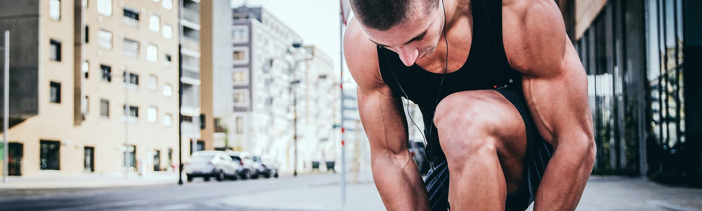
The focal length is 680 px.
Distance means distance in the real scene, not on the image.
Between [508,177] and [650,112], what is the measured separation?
18.2 m

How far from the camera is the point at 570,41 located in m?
1.41

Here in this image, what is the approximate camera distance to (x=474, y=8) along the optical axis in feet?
4.12

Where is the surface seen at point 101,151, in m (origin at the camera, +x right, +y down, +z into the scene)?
(-14.25, 2.64, 39.00)

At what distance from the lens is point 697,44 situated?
552 inches

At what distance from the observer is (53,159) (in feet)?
112

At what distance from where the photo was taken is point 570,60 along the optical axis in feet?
4.34

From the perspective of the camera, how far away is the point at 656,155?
16.5 metres

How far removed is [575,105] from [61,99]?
35.6 m

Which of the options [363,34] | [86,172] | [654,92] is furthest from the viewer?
[86,172]

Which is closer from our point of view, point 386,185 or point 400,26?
point 400,26

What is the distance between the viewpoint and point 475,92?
128cm

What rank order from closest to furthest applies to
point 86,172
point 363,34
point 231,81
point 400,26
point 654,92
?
1. point 400,26
2. point 363,34
3. point 654,92
4. point 86,172
5. point 231,81

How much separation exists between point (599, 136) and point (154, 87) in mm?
30500

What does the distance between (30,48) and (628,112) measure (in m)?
25.7

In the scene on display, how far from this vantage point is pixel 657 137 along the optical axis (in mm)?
16750

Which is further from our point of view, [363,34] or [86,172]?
[86,172]

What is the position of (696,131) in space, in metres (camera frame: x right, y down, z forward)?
(7.08, 0.53, 14.00)

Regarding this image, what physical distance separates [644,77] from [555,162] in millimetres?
19084

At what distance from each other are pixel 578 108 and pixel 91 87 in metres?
40.8

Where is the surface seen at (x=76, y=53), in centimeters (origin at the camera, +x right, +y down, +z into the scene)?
(-1400, -263, 3484)

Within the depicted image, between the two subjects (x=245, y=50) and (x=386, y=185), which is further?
(x=245, y=50)

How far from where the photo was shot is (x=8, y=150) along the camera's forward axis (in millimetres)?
31406
